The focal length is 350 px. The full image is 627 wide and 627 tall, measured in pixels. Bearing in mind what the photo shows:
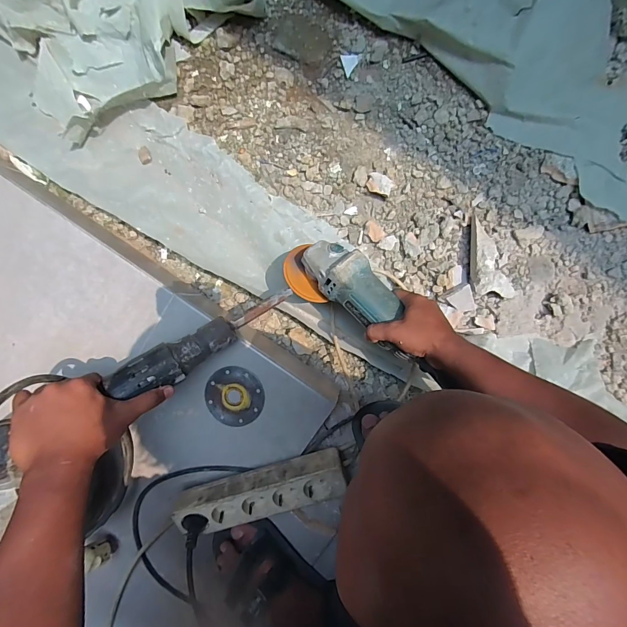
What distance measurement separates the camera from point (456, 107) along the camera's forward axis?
2.091 ft

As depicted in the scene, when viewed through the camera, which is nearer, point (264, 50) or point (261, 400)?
point (261, 400)

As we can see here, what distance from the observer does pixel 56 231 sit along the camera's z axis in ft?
1.739

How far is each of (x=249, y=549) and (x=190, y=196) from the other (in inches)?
23.91

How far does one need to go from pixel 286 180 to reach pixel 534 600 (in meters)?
0.673

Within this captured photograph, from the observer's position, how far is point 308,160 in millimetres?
661

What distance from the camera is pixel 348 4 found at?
0.626 meters

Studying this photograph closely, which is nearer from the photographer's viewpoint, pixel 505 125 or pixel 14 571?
pixel 14 571

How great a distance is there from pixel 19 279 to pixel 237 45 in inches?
22.07

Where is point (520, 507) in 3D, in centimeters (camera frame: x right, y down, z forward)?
(7.2, 6.8, 11.9)

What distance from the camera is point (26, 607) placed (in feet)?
0.805

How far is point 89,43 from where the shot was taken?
66.2 cm

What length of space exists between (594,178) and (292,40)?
0.584 m

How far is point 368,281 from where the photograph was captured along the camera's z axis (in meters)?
0.488

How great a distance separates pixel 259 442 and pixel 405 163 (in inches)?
21.45

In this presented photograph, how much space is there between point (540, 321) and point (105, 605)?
2.864 ft

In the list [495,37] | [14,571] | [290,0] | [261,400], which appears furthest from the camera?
[290,0]

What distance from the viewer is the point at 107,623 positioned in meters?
0.548

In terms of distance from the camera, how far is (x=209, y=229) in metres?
0.664

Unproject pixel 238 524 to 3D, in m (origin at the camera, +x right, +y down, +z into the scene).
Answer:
(-0.106, 0.300, 0.484)

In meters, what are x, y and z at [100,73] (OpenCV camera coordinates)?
(-0.412, -0.463, 0.685)

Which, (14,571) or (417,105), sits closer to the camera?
(14,571)

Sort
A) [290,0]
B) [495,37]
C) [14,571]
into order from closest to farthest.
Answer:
[14,571], [495,37], [290,0]
